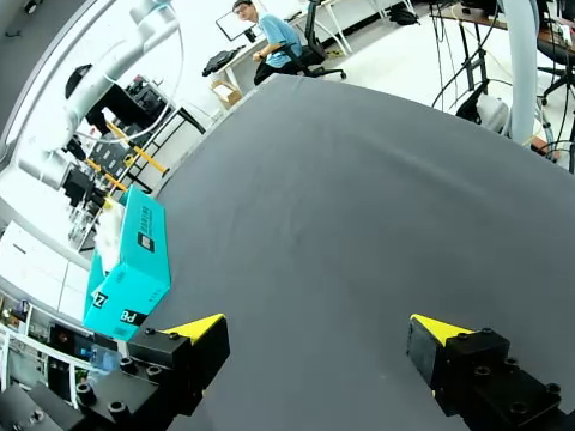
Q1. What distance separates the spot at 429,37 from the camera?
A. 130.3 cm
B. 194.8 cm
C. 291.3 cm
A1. B

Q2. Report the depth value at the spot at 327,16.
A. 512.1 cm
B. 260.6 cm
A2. B

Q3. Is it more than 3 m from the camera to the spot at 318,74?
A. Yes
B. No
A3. B

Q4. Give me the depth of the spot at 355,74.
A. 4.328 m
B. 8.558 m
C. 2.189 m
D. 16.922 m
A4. C

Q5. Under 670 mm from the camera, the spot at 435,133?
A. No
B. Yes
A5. B

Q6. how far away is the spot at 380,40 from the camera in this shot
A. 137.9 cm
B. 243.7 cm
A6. B

